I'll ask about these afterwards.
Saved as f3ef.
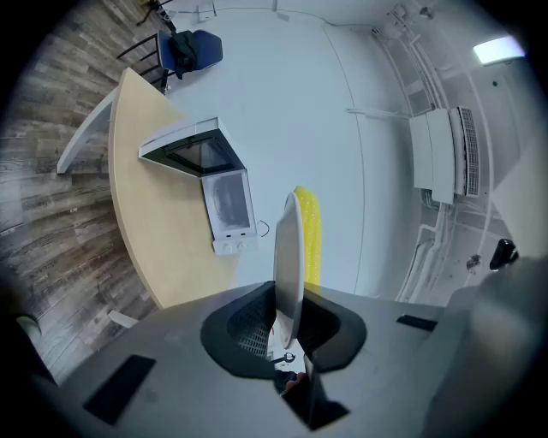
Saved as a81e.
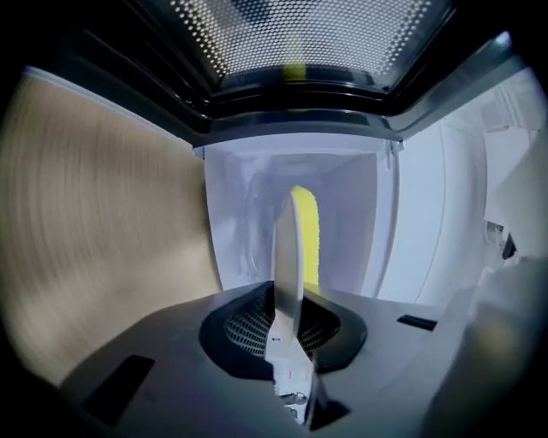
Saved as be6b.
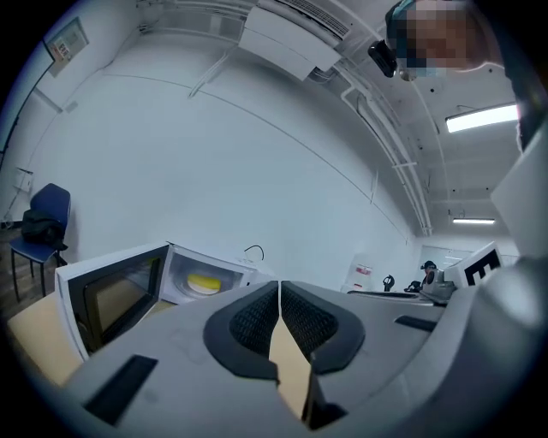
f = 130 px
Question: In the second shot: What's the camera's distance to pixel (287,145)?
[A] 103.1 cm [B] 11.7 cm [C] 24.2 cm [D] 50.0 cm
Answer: [B] 11.7 cm

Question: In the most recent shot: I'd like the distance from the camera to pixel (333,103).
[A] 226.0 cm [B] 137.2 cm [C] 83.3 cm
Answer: [B] 137.2 cm

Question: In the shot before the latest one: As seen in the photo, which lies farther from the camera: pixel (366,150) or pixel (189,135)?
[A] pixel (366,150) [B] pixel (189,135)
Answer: [A] pixel (366,150)

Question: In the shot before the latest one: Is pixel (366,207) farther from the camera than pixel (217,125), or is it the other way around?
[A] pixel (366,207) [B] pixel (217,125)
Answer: [A] pixel (366,207)

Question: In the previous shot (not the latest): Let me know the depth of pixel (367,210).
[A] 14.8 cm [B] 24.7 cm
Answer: [A] 14.8 cm

